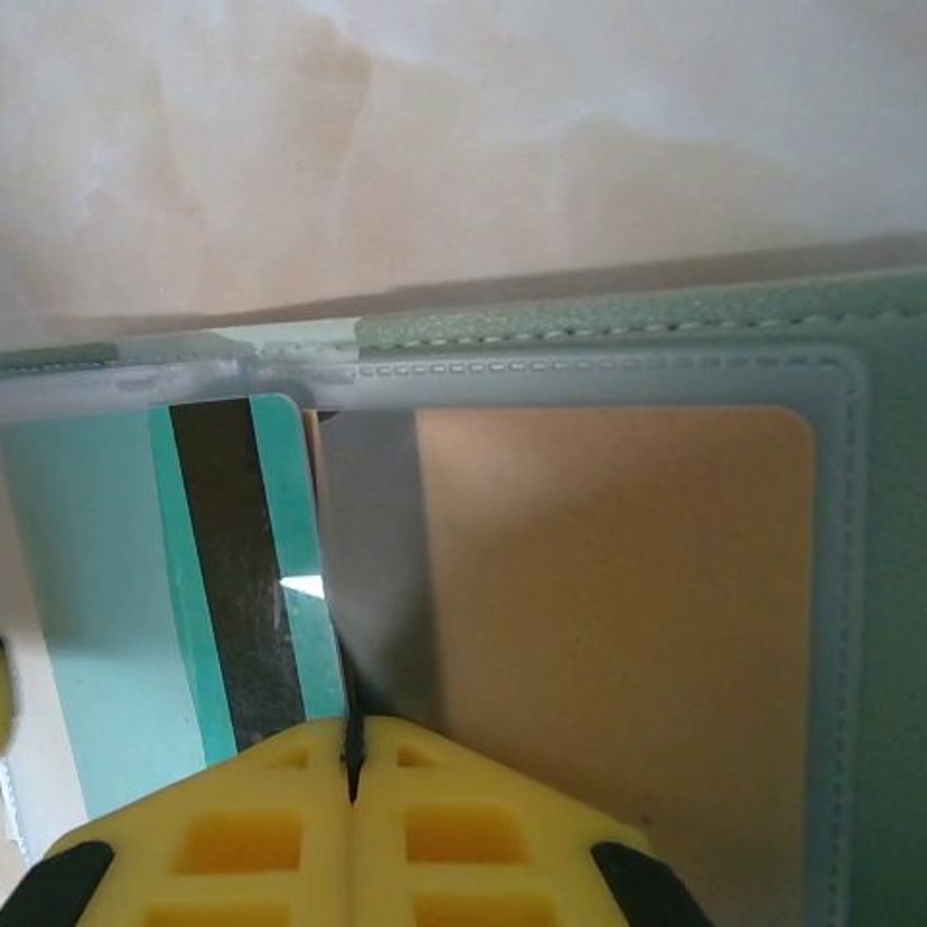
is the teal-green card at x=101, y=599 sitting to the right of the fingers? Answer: no
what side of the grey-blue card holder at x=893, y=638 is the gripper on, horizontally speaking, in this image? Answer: left
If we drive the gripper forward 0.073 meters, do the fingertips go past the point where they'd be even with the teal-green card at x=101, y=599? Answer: yes
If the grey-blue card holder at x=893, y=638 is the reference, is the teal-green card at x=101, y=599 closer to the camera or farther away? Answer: farther
